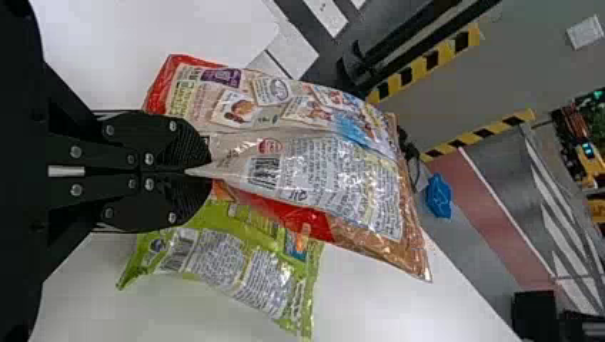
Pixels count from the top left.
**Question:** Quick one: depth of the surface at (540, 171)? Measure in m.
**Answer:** 6.153 m, roughly.

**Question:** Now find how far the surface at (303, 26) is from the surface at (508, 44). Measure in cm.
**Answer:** It's about 123.0 cm.

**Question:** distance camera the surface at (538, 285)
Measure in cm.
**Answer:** That's 341.4 cm.

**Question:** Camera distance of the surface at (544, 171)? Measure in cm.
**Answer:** Roughly 647.6 cm from the viewpoint.

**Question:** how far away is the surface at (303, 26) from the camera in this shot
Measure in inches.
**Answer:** About 80.0 in.

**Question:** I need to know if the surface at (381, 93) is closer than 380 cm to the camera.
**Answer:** Yep.

